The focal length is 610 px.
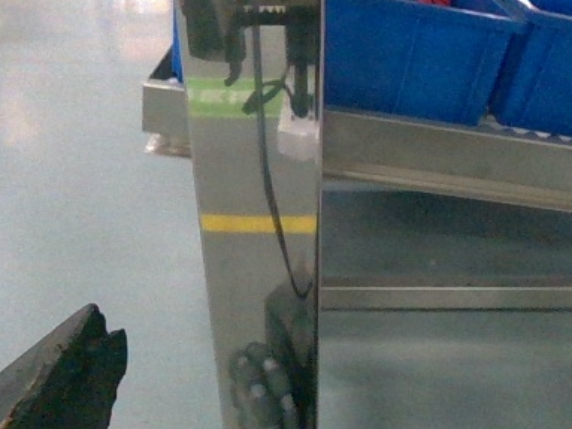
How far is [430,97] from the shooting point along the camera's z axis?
2.782 feet

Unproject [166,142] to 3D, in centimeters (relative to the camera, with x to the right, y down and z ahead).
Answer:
(-17.1, -10.4, 87.1)

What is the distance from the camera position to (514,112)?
0.863 m

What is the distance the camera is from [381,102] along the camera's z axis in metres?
0.854

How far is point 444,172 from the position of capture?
2.798 ft

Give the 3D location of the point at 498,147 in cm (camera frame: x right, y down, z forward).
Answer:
(29.6, -9.5, 82.8)

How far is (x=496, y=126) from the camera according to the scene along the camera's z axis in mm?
875

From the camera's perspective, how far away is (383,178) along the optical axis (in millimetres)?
861

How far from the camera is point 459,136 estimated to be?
818mm

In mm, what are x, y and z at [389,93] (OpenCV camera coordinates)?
(146, -173, 845)

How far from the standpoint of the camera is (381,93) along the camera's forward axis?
0.846 metres

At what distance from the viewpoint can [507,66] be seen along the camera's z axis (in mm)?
852
